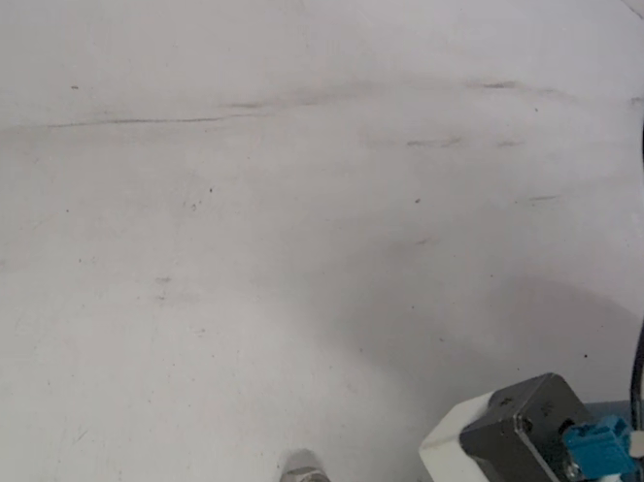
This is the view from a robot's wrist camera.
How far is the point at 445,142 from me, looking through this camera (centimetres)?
~41.4 cm
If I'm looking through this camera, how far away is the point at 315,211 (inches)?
~13.3 in
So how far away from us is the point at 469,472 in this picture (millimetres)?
~235 mm
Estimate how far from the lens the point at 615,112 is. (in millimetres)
~542 mm
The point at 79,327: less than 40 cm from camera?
Yes
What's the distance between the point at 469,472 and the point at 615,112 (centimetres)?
~37.6 cm
